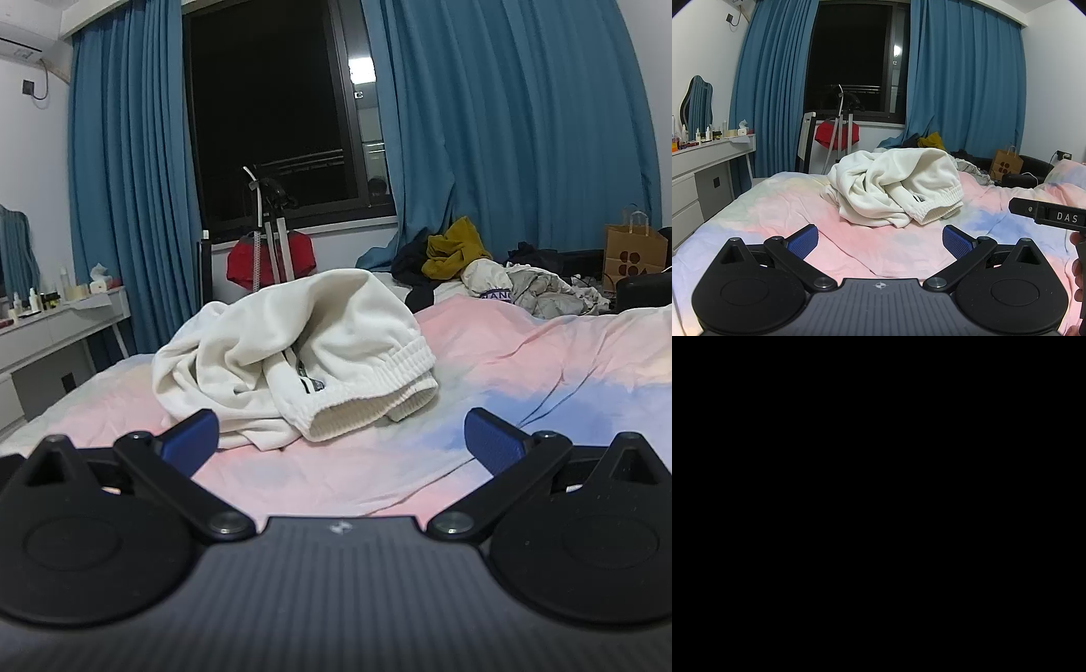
distance camera to the pastel bed sheet located at [780, 207]: 0.5 meters
camera proximity the spot at pixel [829, 34] vs the crumpled cream-white garment located at [894, 185]: The crumpled cream-white garment located at [894, 185]
depth to the spot at pixel [973, 155]: 1.9 meters
